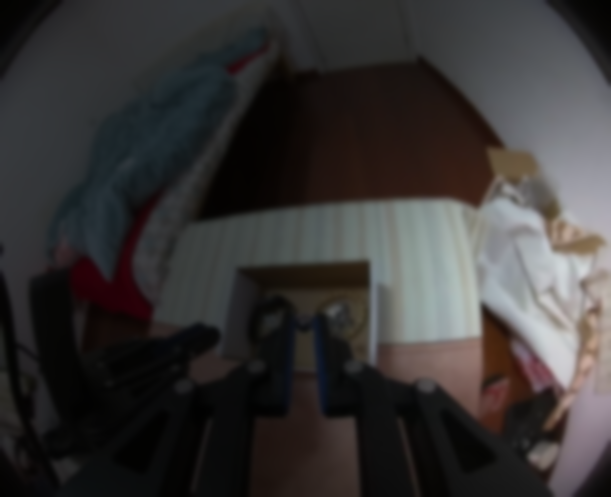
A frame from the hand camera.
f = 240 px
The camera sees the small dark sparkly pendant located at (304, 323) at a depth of five inches.
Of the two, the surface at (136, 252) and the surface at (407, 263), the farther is the surface at (136, 252).
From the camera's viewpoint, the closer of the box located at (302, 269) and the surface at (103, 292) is the box located at (302, 269).
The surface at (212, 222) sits eighteen inches from the camera.
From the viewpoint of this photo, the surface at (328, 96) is fifty-five inches away.
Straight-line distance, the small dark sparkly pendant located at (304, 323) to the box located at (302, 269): six inches.
